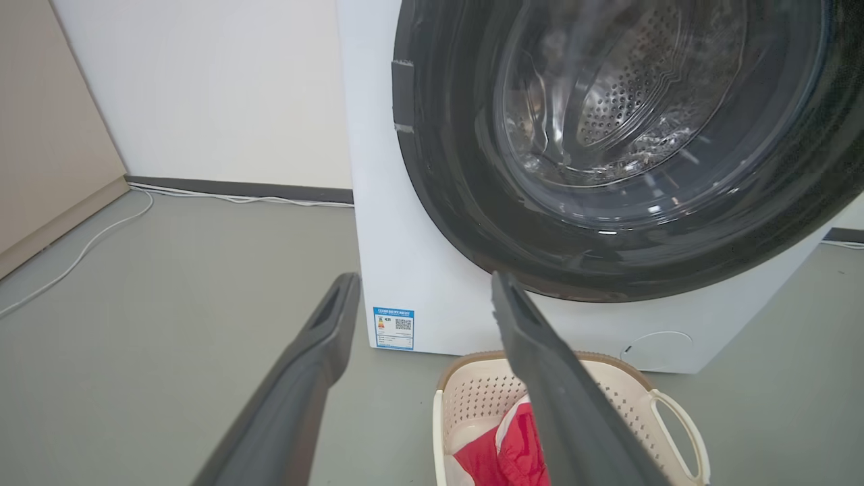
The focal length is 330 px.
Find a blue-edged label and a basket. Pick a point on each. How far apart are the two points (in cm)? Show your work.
Blue-edged label: pixel (394, 319), depth ≈ 56.7 cm
Basket: pixel (481, 389), depth ≈ 49.3 cm
Offset across the image ≈ 16.2 cm
Depth offset = 56.7 - 49.3 = 7.4 cm
Straight-line distance = √(offset across the image² + depth offset²) = √(16.2² + 7.4²) = 17.8 cm
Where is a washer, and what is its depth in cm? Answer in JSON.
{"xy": [607, 146], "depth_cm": 39.3}
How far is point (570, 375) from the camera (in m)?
0.065
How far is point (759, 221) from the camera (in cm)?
35.3
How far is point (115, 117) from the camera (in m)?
0.965
